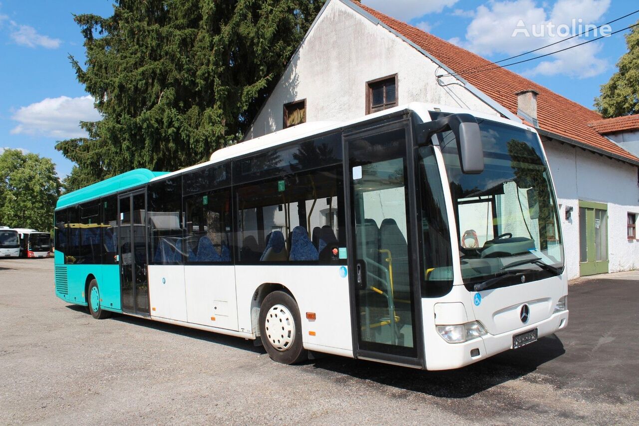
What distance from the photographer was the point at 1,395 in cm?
582

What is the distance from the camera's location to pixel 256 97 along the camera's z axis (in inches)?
711

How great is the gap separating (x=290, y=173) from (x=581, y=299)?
8018 millimetres

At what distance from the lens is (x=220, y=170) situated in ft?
25.1

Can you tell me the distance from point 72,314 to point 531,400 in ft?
35.7

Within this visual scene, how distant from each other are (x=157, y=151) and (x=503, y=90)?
10.8m

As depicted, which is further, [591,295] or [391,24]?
[391,24]

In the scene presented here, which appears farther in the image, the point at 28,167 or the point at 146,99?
the point at 28,167

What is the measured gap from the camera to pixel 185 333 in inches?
368

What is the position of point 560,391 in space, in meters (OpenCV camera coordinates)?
(2.37, 1.75, 5.13)

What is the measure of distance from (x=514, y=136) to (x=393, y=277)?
2.13 meters

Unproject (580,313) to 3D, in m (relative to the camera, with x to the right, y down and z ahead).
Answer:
(4.76, 1.84, 9.50)

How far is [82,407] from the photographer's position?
5270 millimetres

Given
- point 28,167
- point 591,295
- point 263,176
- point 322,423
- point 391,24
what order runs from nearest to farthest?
point 322,423
point 263,176
point 591,295
point 391,24
point 28,167

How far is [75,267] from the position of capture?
40.8ft

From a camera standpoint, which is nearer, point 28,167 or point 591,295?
point 591,295

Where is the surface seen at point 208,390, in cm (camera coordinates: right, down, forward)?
(-120, 191, 562)

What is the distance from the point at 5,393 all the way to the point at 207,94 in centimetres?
1236

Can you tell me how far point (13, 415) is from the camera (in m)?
5.11

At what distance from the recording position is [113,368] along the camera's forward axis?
6824mm

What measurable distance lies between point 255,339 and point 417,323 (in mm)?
2954

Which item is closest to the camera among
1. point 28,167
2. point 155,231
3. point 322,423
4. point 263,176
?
point 322,423

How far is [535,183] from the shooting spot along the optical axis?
19.1 feet
